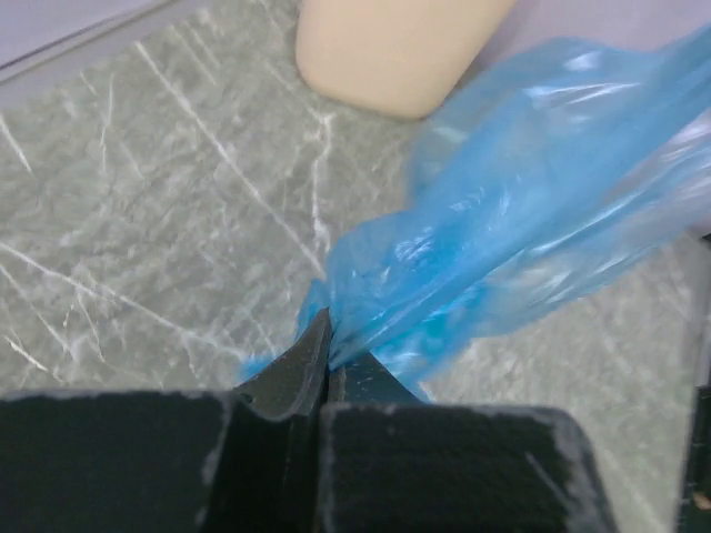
Pixel column 430, row 43 appears at a camera distance of forty-one centimetres.
The depth of pixel column 43, row 106 minus the depth of pixel column 71, row 500 comes out to thirty-five centimetres.
Of pixel column 396, row 482 and pixel column 178, row 74, the one farther from the camera is pixel column 178, row 74.
The straight-line distance between pixel column 396, row 482 and pixel column 178, row 74 is fifty centimetres.
